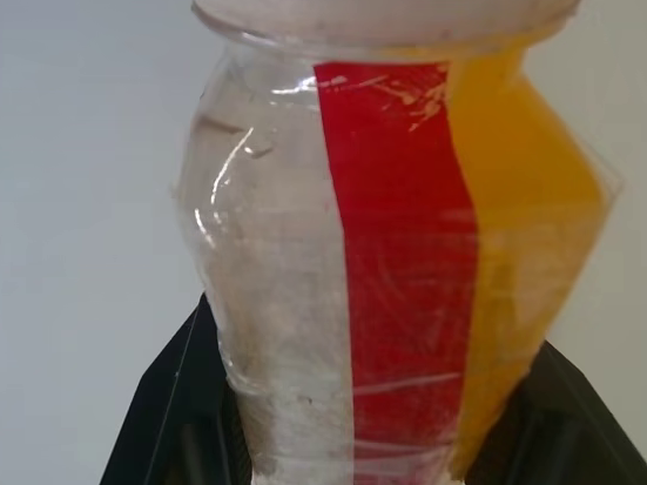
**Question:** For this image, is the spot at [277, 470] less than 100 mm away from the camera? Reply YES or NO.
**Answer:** YES.

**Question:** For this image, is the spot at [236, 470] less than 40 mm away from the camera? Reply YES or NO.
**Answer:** NO.

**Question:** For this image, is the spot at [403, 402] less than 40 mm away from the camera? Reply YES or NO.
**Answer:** NO.

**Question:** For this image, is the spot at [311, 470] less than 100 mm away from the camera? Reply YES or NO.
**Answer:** YES.

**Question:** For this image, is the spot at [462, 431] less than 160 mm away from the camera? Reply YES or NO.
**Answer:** YES.

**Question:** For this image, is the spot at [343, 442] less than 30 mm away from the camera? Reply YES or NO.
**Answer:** NO.

